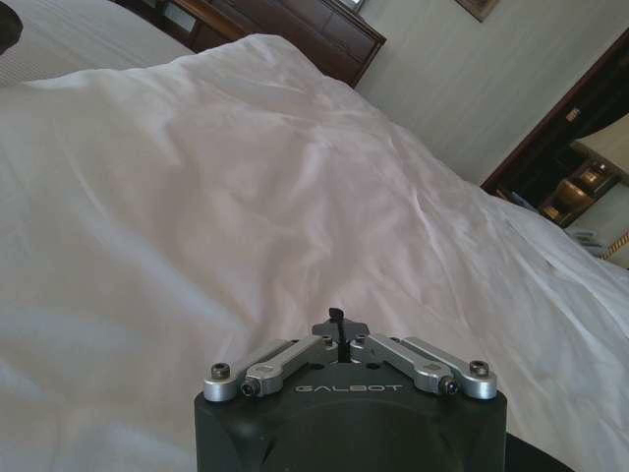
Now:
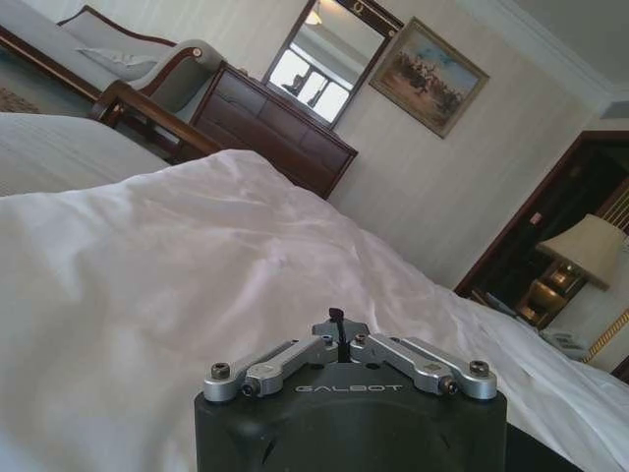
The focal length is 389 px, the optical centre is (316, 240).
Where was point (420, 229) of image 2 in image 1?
[446, 126]
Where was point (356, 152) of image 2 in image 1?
[384, 39]
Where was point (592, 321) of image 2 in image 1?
[616, 220]
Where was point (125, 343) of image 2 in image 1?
[223, 204]
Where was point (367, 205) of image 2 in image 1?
[392, 99]
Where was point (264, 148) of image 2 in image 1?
[287, 33]
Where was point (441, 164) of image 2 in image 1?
[476, 53]
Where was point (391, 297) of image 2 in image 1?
[428, 187]
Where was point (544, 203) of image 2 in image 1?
[583, 98]
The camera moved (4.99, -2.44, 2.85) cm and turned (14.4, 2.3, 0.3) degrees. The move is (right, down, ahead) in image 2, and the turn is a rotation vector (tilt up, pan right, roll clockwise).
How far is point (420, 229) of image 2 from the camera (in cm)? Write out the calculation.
Same point in image 1: (446, 126)
Lens distortion: small
Without the rotation = (446, 126) rotated by (-14.4, -2.3, -0.3) degrees = (424, 227)
Shift in x = 424 − 420 = 4 px, too small to triangulate
Depth by eye ≈ 354.2 cm
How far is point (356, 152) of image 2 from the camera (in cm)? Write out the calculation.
Same point in image 1: (384, 39)
Lens distortion: small
Without the rotation = (384, 39) rotated by (-14.4, -2.3, -0.3) degrees = (362, 151)
Shift in x = 362 − 356 = 6 px, too small to triangulate
Depth by eye ≈ 288.4 cm
